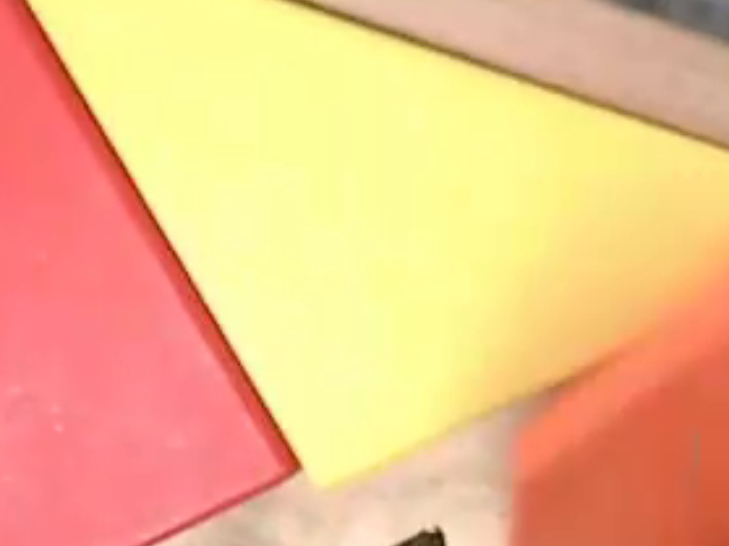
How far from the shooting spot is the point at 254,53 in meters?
0.126

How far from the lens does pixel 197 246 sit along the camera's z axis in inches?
5.18

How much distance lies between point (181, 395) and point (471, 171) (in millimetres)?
41

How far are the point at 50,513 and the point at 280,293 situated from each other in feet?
0.125

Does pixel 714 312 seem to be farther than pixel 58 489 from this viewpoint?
No

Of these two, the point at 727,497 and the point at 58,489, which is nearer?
the point at 727,497

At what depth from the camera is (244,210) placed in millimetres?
130

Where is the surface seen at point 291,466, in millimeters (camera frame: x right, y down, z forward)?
(-8, 22, 135)

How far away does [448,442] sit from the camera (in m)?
0.135

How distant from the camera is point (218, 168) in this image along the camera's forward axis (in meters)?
0.129

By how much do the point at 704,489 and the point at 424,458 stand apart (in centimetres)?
3.3

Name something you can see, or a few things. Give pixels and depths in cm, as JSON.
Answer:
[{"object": "yellow triangle", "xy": [403, 233], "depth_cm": 12.7}, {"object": "square wooden tray", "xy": [482, 37], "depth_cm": 12.2}, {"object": "red triangle", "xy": [11, 390], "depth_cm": 13.8}]

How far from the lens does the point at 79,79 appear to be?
0.130 meters

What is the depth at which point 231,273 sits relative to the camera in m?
0.132

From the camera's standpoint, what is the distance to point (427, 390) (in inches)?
5.13

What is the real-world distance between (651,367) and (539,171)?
2.4cm

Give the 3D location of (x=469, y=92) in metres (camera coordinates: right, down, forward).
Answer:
(0.011, -0.018, 0.123)
